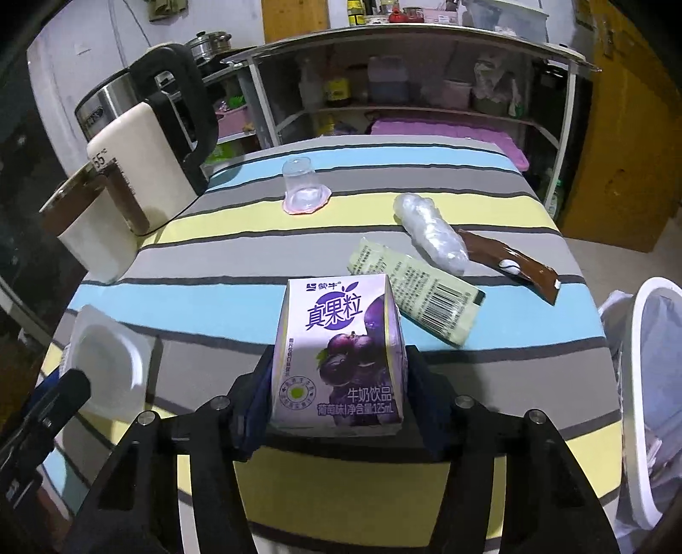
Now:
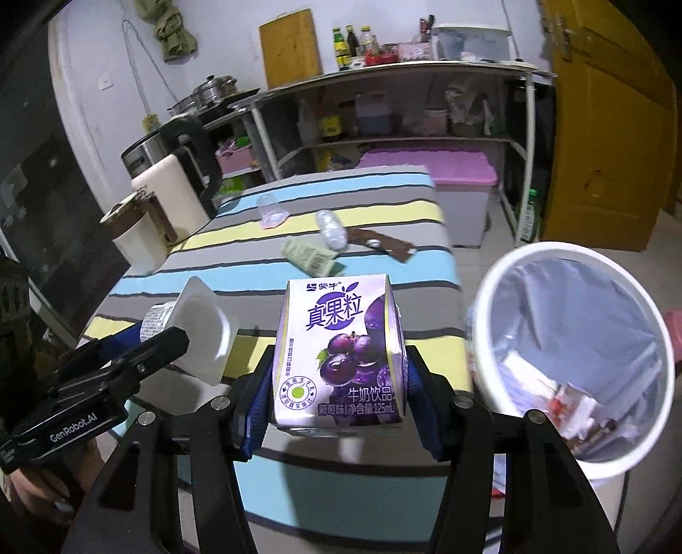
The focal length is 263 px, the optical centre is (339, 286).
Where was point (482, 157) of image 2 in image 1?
[506, 138]
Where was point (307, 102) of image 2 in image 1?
[312, 62]
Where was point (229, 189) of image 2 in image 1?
[219, 156]
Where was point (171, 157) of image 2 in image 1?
[143, 106]
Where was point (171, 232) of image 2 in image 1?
[141, 217]
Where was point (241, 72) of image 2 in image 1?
[237, 31]
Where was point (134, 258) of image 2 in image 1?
[89, 260]
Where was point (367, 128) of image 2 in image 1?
[379, 94]
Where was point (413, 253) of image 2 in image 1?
[556, 287]
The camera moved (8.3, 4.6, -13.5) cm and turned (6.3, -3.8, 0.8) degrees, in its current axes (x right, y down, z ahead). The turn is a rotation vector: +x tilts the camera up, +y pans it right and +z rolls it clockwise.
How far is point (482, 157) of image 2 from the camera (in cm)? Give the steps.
Same point in image 1: (506, 138)
Lens distortion: too large to triangulate
Depth by eye ≈ 85.1 cm
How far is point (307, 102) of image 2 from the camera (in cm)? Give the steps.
Same point in image 1: (312, 62)
Lens distortion: too large to triangulate
Depth by eye ≈ 100.0 cm
